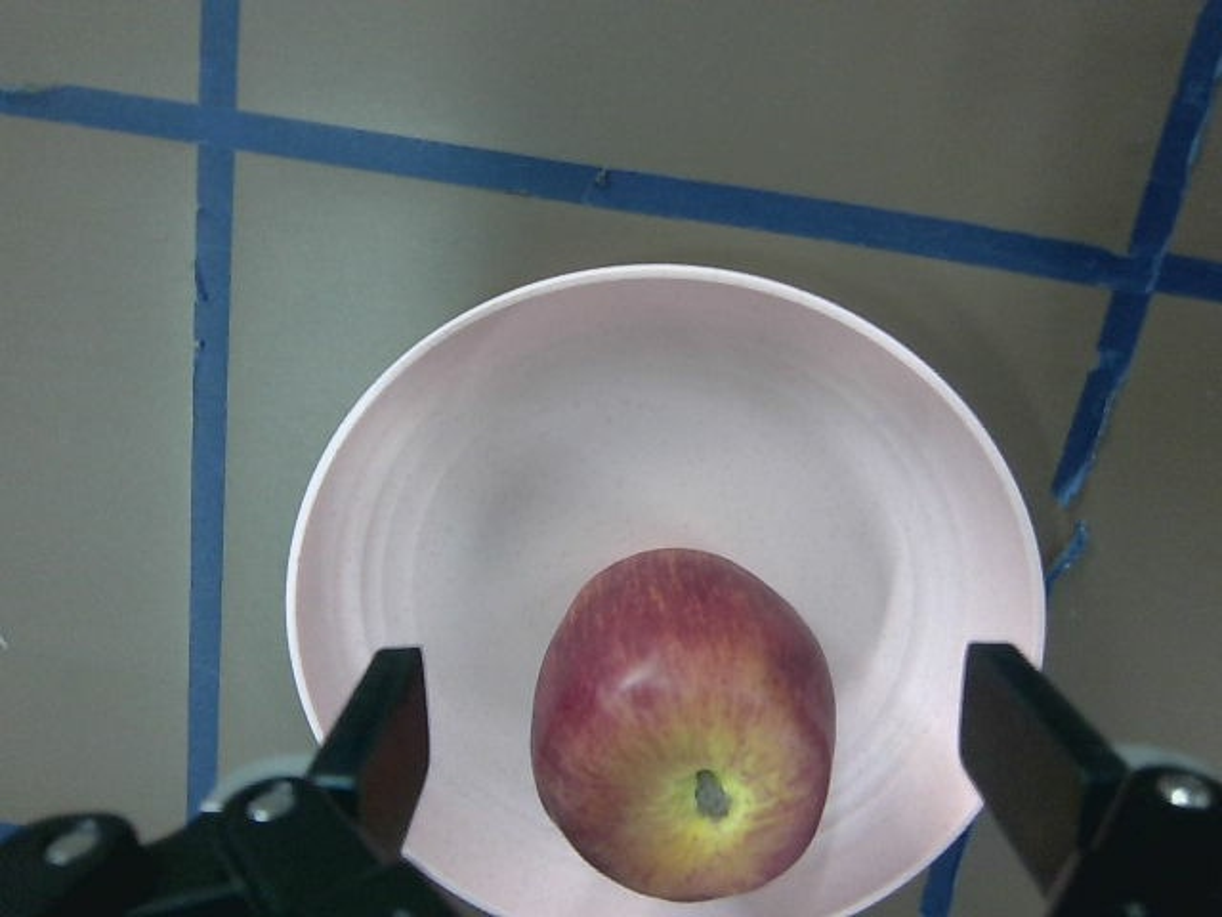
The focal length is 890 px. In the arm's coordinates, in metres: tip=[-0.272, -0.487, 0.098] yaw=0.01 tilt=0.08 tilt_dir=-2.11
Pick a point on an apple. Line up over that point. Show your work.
Apple: at (684, 711)
Going straight down, the gripper lands at: (688, 509)
Error right in the image ≈ -0.001 m
Error up in the image ≈ -0.023 m
Image right, in the arm's axes = (cos(yaw), sin(yaw)) = (cos(0.01), sin(0.01)) = (1.000, 0.010)
Image up, in the arm's axes = (-sin(yaw), cos(yaw)) = (-0.010, 1.000)
Move = error right * image right + error up * image up = -0.001 * (1.000, 0.010) + (-0.023) * (-0.010, 1.000) = (-0.001, -0.023) m
Target = tip + move = (-0.272, -0.487) + (-0.001, -0.023) = (-0.273, -0.510) m
Length of the move = sqrt((-0.001)^2 + (-0.023)^2) = 0.023 m
Already lined up (within 0.02 m)? 0.023 >= 0.02, so no
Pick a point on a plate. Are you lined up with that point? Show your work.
Plate: at (604, 415)
Going straight down, the gripper lands at: (688, 509)
Error right in the image ≈ -0.023 m
Error up in the image ≈ 0.027 m
Image right, in the arm's axes = (cos(yaw), sin(yaw)) = (cos(0.01), sin(0.01)) = (1.000, 0.010)
Image up, in the arm's axes = (-sin(yaw), cos(yaw)) = (-0.010, 1.000)
Move = error right * image right + error up * image up = -0.023 * (1.000, 0.010) + 0.027 * (-0.010, 1.000) = (-0.023, 0.027) m
Target = tip + move = (-0.272, -0.487) + (-0.023, 0.027) = (-0.295, -0.460) m
Length of the move = sqrt((-0.023)^2 + 0.027^2) = 0.035 m
Lined up (within 0.02 m)? 0.035 >= 0.02, so no
